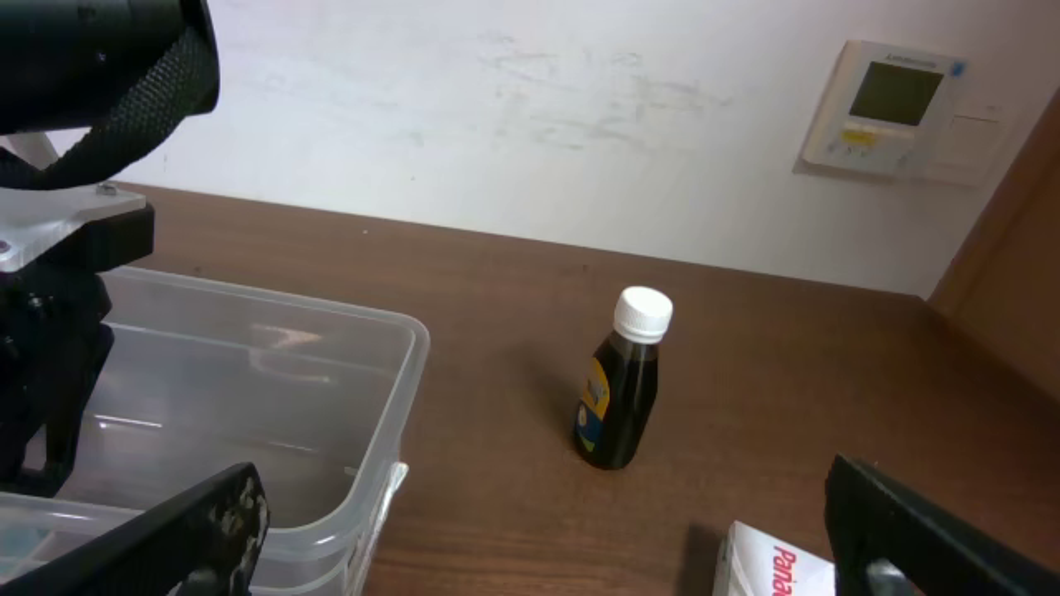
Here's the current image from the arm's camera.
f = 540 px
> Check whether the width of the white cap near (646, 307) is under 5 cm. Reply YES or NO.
YES.
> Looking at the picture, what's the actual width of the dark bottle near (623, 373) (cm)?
3.9
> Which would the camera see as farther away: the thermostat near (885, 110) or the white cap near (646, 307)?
thermostat
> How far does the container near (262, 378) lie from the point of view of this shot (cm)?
30.0
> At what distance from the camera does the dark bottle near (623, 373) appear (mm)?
306
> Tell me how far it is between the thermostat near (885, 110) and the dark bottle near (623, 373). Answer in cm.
50.7
